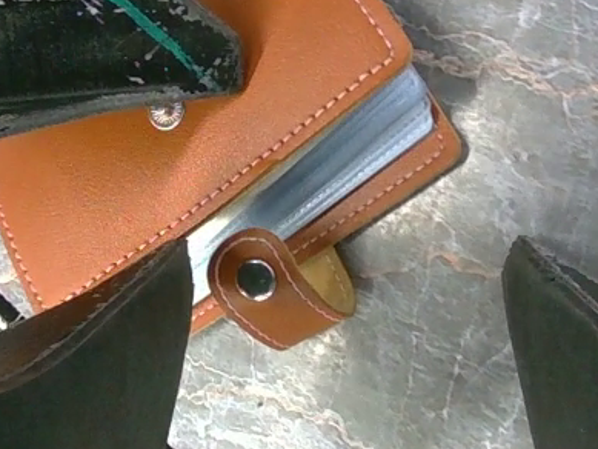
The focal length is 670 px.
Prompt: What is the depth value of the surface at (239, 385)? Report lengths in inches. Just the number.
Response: 7.5

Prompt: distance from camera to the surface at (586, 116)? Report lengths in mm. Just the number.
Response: 142

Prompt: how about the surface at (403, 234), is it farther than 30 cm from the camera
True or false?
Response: False

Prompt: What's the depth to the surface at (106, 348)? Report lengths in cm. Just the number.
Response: 10.2

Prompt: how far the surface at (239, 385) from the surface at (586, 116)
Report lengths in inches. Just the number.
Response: 4.5

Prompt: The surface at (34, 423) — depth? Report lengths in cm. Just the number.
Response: 8.1

